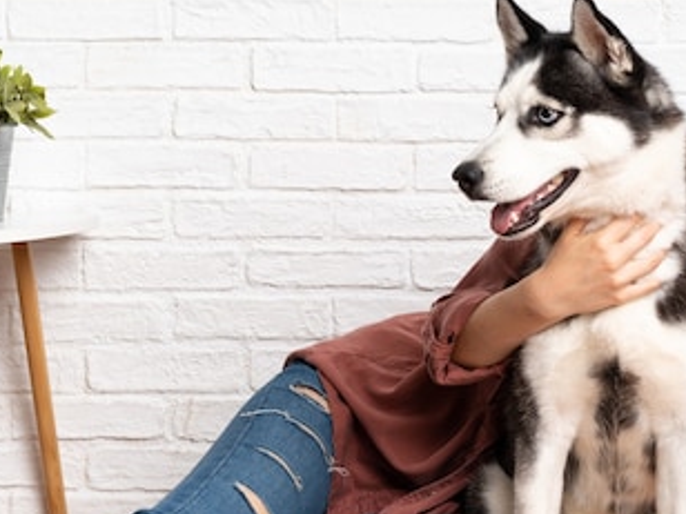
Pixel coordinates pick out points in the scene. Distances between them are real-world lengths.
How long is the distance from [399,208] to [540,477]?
86cm

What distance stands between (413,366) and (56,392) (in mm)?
766

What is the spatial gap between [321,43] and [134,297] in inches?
21.3

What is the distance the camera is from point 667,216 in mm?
1855

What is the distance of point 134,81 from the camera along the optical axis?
2.64m

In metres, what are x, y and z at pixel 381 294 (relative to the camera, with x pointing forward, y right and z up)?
(2.68, 0.07, -0.06)

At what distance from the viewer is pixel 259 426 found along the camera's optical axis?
6.92 ft

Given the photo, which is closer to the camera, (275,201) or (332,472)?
(332,472)

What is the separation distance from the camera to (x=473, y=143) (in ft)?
8.61

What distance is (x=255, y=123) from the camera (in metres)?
2.64

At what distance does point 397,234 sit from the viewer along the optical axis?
2659 millimetres

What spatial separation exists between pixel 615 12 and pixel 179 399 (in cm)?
99

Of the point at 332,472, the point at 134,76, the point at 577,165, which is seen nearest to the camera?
the point at 577,165

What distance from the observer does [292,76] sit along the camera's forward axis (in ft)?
8.62

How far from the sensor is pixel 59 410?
8.93 feet

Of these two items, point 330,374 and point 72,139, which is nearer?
point 330,374

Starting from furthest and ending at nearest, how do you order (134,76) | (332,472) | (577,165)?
1. (134,76)
2. (332,472)
3. (577,165)

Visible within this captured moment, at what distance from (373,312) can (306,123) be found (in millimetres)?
342

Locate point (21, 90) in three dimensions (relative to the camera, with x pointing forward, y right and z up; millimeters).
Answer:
(2441, -504, 262)

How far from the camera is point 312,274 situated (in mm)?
2678

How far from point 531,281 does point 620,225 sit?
0.12 metres

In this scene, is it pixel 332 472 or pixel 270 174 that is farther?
pixel 270 174

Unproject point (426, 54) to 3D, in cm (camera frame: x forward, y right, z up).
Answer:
(262, 14, 34)
